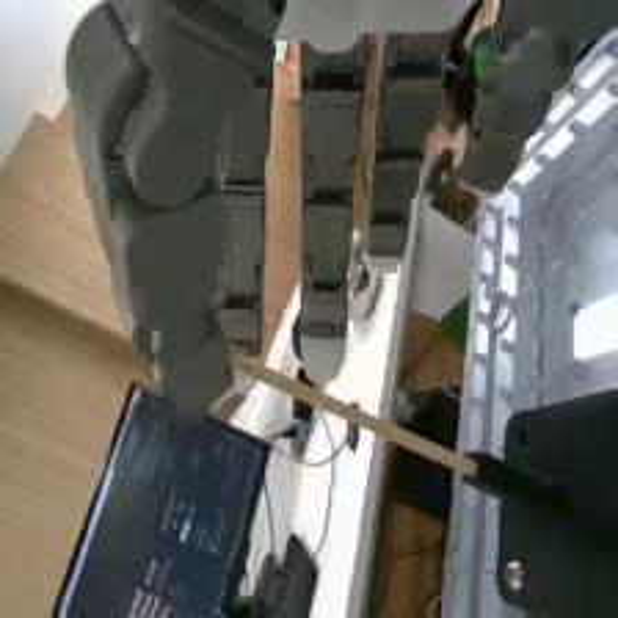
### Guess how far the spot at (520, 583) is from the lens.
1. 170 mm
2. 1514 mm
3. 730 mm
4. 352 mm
1.

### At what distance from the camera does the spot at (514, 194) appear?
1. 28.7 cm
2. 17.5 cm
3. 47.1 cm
1.

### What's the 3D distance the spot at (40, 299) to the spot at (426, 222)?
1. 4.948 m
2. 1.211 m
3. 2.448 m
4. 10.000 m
3.

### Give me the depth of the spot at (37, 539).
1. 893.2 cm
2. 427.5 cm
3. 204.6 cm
3.

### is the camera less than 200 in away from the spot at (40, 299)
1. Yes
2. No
1.

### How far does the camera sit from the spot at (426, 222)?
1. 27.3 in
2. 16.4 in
1.

